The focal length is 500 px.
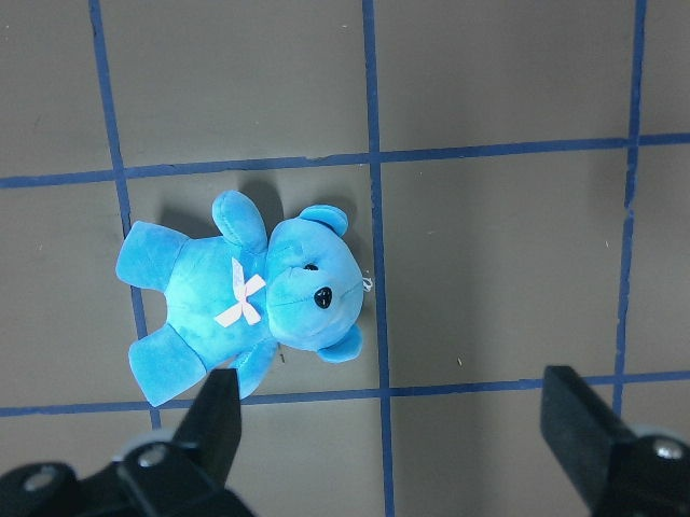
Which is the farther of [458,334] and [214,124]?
[458,334]

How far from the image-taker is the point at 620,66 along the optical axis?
45.4 cm

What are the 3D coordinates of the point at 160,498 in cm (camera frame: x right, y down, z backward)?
(-3.4, 4.3, -8.9)

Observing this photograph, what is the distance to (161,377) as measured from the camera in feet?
1.372

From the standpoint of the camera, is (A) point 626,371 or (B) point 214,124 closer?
(B) point 214,124

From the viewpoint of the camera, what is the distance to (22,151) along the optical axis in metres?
0.463

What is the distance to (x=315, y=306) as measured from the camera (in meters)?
0.407

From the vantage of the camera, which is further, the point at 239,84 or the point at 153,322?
the point at 153,322

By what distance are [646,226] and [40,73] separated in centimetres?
58.3

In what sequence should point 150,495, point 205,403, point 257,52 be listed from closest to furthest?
point 150,495, point 205,403, point 257,52

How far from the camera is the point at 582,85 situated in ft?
1.496

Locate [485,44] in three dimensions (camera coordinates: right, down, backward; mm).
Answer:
(123, -193, -450)

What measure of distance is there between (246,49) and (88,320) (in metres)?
0.300

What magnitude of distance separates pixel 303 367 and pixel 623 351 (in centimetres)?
31.7

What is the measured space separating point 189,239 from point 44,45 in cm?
22.2

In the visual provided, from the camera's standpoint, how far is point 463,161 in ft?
1.525

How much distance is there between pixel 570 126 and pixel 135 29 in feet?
1.334

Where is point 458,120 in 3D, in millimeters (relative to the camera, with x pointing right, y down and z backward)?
(100, -127, -460)

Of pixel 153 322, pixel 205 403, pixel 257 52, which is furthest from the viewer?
pixel 153 322

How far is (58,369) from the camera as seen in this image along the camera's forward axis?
1.622ft

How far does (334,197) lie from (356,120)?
0.242 ft

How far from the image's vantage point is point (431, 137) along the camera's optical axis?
462mm

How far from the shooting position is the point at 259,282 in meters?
0.420
